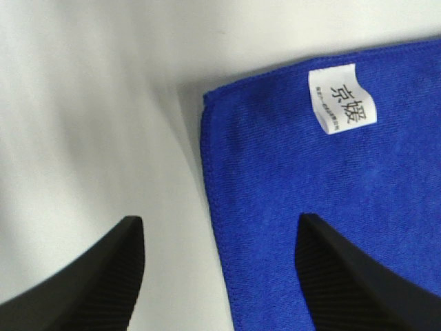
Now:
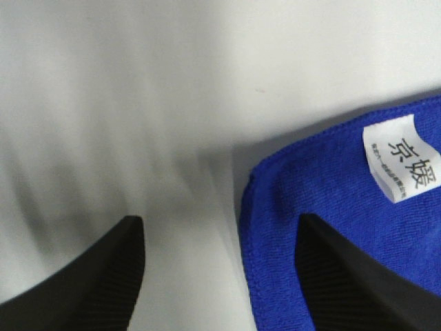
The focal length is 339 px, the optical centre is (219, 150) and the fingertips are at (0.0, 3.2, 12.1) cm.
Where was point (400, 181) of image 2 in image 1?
[335, 116]
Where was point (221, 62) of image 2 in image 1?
[187, 2]
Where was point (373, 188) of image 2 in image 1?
[318, 128]
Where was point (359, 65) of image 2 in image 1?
[307, 17]
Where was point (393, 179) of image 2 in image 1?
[329, 115]
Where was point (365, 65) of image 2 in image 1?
[313, 17]
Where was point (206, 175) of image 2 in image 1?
[173, 100]
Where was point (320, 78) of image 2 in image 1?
[273, 26]
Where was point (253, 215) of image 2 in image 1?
[212, 140]
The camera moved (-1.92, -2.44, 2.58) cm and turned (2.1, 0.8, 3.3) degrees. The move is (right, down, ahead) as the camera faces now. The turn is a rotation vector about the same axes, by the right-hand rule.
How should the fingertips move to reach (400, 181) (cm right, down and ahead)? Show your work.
Same point in image 1: (335, 116)
Lens distortion: small
Without the rotation = (335, 116) rotated by (-2.1, -0.8, -3.3) degrees = (328, 122)
Disparity in x = 328 − 400 = -72 px
Pixels from centre = 328 − 219 = 109 px
Depth = (focal length × move right − pixels from centre × move ahead) / disparity = (339 × (-1.92) − 109 × 2.58) / (-72) = (-650.88 − 281.22) / (-72) = -932.1 / (-72) = 12.9 cm
Right of the camera = (x − centre x) × depth / focal length = (400 − 219) × 12.9 / 339 = 6.9 cm
Down from the camera = (y − centre y) × depth / focal length = (181 − 150) × 12.9 / 339 = 1.2 cm
Offset = (right, down, depth) − fingertips = (6.9, 1.2, 12.9) − (0.0, 3.2, 12.1) = (6.9, -2.0, 0.8) cm
Between the fingers? no
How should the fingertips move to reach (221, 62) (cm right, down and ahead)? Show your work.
Same point in image 1: (187, 2)
Lens distortion: small
Without the rotation = (187, 2) rotated by (-2.1, -0.8, -3.3) degrees = (175, 19)
Disparity in x = 175 − 221 = -46 px
Pixels from centre = 175 − 219 = -44 px
Depth = (focal length × move right − pixels from centre × move ahead) / disparity = (339 × (-1.92) − (-44) × 2.58) / (-46) = (-650.88 − (-113.52)) / (-46) = -537.36 / (-46) = 11.7 cm
Right of the camera = (x − centre x) × depth / focal length = (221 − 219) × 11.7 / 339 = 0.1 cm
Down from the camera = (y − centre y) × depth / focal length = (62 − 150) × 11.7 / 339 = -3.0 cm
Offset = (right, down, depth) − fingertips = (0.1, -3.0, 11.7) − (0.0, 3.2, 12.1) = (0.1, -6.2, -0.4) cm
Between the fingers? no
